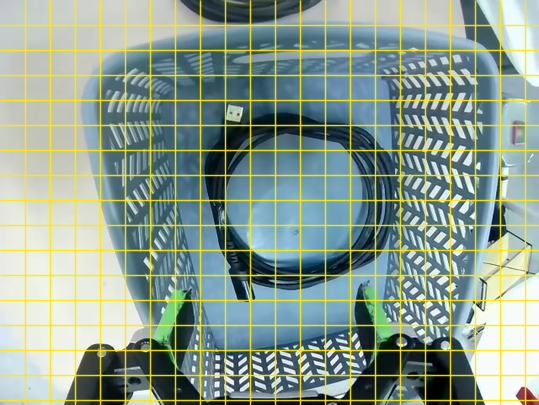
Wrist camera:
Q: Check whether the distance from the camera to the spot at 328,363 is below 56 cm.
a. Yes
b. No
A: a.
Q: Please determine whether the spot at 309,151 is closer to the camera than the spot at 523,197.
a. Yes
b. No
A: a.
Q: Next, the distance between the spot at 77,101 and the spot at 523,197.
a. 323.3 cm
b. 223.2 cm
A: b.
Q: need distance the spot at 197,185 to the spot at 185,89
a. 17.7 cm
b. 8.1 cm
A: b.
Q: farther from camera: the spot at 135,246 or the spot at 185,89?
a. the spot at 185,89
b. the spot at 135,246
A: a.
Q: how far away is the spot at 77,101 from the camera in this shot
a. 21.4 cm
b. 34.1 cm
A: a.
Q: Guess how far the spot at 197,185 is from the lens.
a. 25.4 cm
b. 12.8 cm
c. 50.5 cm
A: a.
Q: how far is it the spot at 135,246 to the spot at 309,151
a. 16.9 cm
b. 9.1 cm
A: a.
